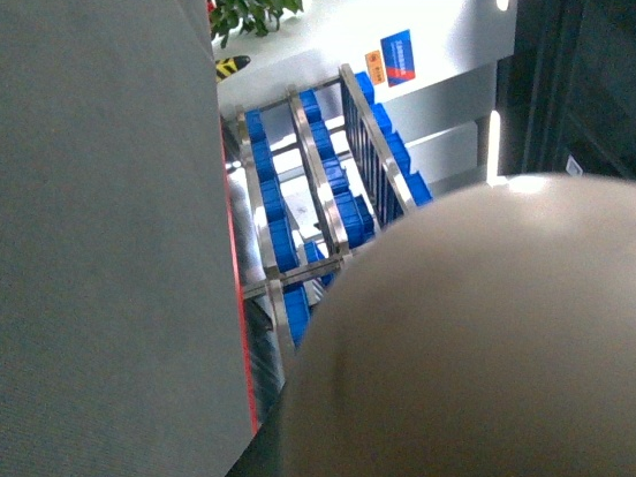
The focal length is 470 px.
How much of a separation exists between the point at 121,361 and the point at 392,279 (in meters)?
0.394

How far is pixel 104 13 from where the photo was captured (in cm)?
66.3

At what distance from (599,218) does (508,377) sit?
0.106ft

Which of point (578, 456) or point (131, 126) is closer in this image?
point (578, 456)

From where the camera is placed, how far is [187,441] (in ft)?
1.573

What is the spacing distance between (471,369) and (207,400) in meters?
0.547

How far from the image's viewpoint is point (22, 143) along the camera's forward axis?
385mm

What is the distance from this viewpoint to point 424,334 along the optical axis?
0.075m

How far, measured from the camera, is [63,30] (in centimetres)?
52.4

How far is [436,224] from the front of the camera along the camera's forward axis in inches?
3.46

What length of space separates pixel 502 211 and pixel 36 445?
12.94 inches

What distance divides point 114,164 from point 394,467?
0.543 meters

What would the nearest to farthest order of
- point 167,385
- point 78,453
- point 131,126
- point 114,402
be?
point 78,453 → point 114,402 → point 167,385 → point 131,126

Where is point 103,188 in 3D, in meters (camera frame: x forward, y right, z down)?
(0.491, -0.229, -0.054)

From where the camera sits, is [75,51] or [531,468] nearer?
[531,468]

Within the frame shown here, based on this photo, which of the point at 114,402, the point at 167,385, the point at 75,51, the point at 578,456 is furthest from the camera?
the point at 75,51

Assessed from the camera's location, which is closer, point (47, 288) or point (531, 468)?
point (531, 468)

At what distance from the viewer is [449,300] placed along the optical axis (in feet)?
0.250

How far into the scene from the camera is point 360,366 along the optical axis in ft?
0.265

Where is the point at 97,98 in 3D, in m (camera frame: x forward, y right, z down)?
(0.548, -0.263, -0.168)

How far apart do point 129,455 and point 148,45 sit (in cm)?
68.1

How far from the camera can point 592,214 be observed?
78 mm

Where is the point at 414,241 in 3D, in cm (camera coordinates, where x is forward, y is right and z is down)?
(8.8, 1.8, 0.0)
